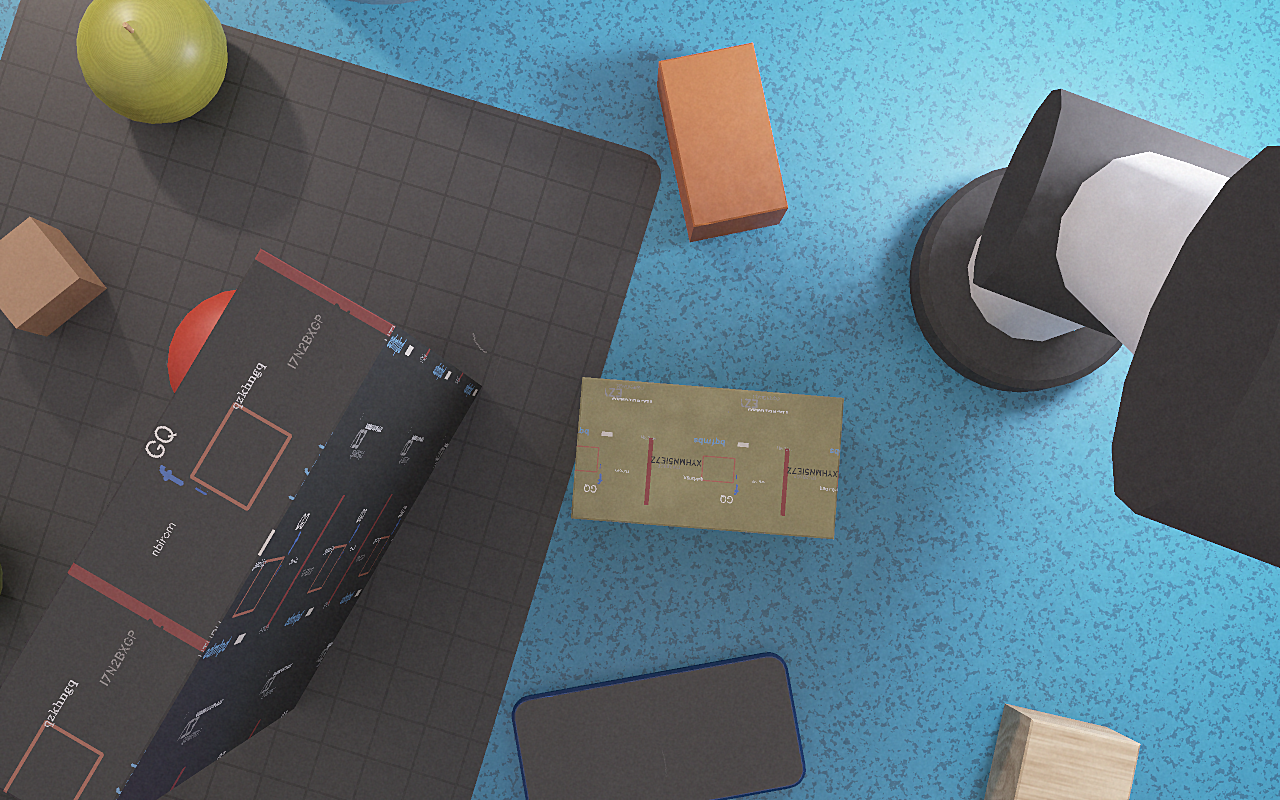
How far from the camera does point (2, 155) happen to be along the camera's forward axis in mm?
808

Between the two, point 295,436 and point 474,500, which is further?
point 474,500

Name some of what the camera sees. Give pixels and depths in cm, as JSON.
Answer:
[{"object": "box", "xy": [707, 458], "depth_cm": 72.0}]

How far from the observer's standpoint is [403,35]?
2.670ft

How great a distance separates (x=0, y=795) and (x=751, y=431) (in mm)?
436

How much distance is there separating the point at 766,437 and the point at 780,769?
185 mm

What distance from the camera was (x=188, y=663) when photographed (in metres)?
0.49

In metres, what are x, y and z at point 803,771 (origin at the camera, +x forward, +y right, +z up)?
(0.785, 0.085, -0.193)

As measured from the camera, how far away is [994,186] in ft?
2.55

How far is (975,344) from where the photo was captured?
77.2 cm

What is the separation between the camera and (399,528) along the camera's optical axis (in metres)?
0.80

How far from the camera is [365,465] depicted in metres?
0.59

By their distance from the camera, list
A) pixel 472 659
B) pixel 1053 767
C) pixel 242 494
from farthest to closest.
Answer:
pixel 472 659
pixel 1053 767
pixel 242 494

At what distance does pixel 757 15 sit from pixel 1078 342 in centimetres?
24.3

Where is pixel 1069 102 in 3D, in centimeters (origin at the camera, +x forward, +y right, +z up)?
(60.9, 17.3, 12.0)

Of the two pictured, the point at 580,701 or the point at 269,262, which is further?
the point at 580,701

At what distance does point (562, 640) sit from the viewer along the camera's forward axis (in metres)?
0.80

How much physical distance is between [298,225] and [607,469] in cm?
22.6
